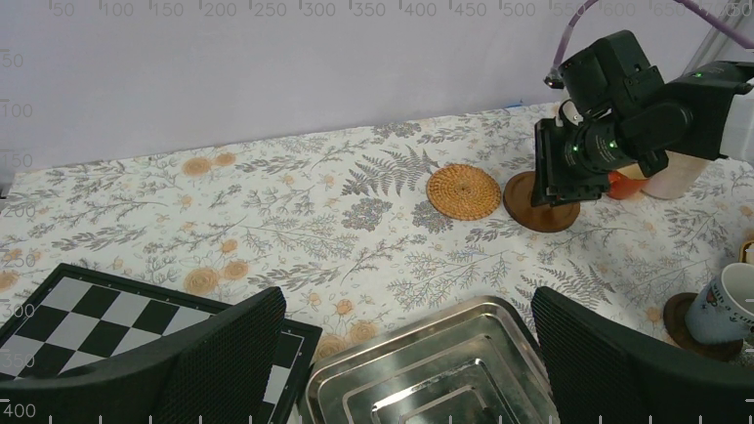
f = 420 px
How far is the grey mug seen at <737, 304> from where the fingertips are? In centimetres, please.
approximately 41.9 cm
